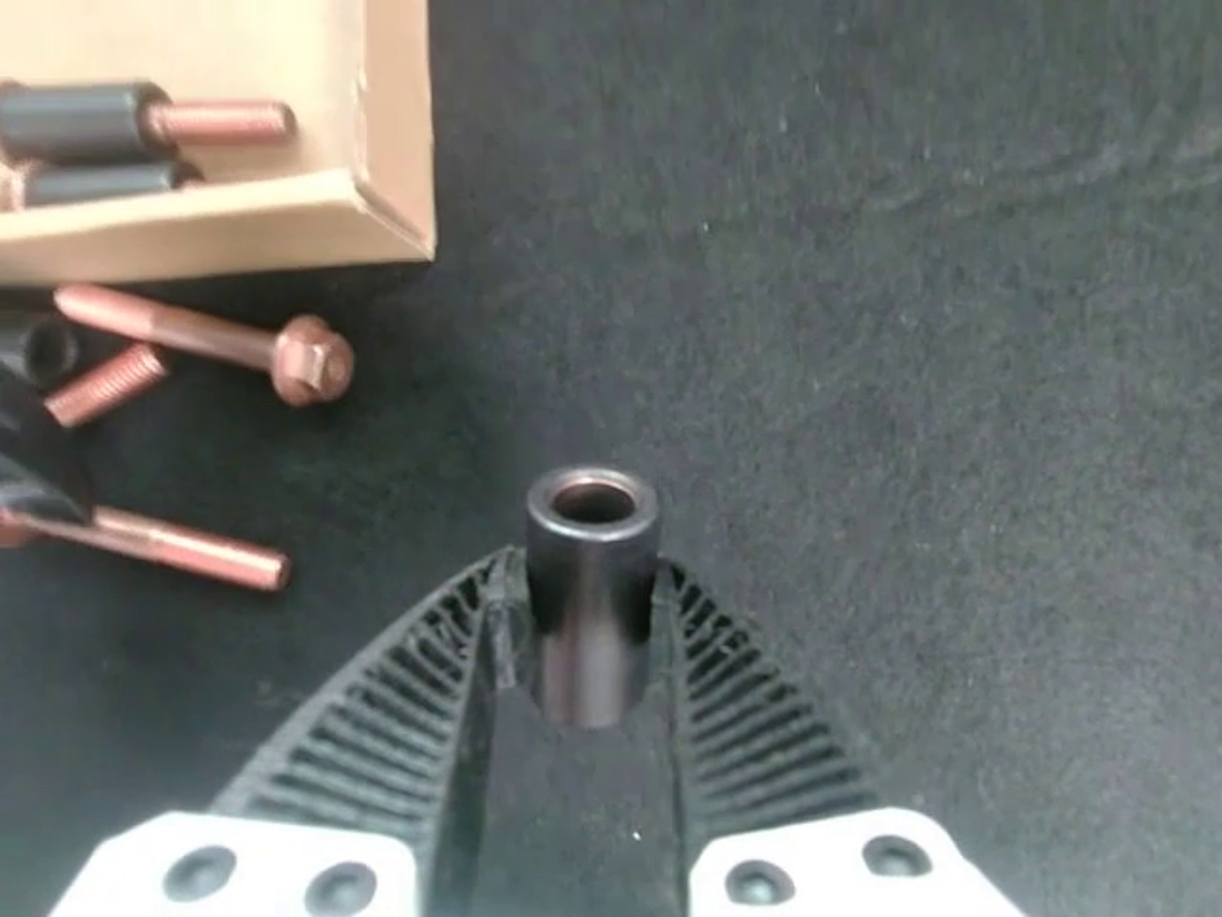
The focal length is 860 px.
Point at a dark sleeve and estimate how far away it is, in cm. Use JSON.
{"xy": [590, 535], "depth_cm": 11.8}
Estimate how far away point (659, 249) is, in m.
0.201
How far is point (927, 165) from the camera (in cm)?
19.4
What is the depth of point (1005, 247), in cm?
18.9
